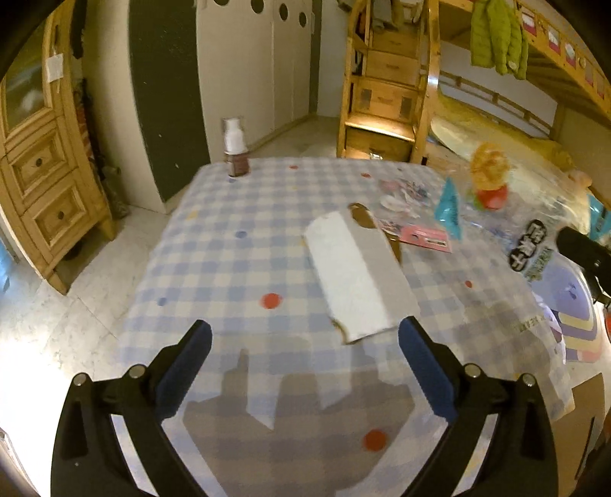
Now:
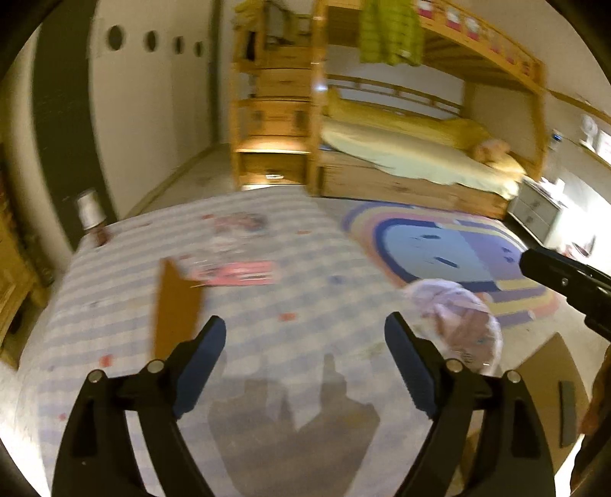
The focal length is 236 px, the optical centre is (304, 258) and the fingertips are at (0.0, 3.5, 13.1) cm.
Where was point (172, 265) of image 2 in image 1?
[365, 212]
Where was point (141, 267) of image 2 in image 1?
[303, 207]
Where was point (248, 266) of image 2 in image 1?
[425, 231]
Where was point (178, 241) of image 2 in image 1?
[341, 191]
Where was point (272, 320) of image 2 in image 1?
[459, 284]
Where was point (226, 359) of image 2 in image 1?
[432, 311]
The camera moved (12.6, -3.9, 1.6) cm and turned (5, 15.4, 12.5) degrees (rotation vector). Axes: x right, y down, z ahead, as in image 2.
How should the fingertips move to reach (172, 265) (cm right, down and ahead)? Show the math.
In image 1: (365, 212)
Lens distortion: too large to triangulate
Depth by eye ≈ 21.9 cm
Right of the camera ≈ -13.9 cm
Down from the camera ≈ 0.7 cm
From the fingertips = (right, down, depth) - fingertips = (-13.9, 0.7, 21.9) - (0.0, 3.5, 13.1) = (-13.9, -2.8, 8.8) cm
If I closed now, would that point be between the fingertips? no
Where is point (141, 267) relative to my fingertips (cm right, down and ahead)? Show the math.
In image 1: (303, 207)
Lens distortion: too large to triangulate
Depth by eye ≈ 24.6 cm
Right of the camera ≈ -20.6 cm
Down from the camera ≈ 1.2 cm
From the fingertips = (right, down, depth) - fingertips = (-20.6, 1.2, 24.6) - (0.0, 3.5, 13.1) = (-20.6, -2.3, 11.5) cm
If I closed now, would that point be between the fingertips? no
